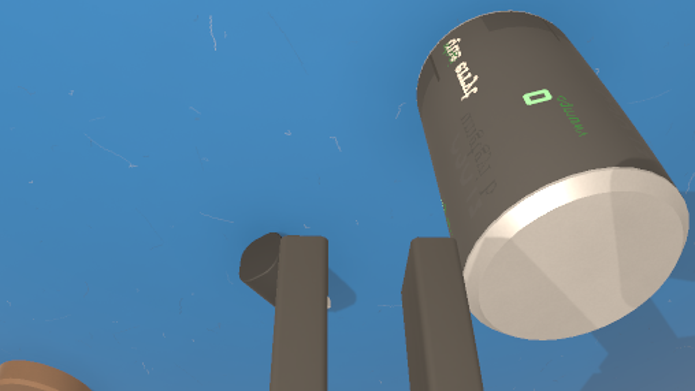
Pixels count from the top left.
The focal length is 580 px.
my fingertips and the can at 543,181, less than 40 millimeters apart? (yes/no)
no
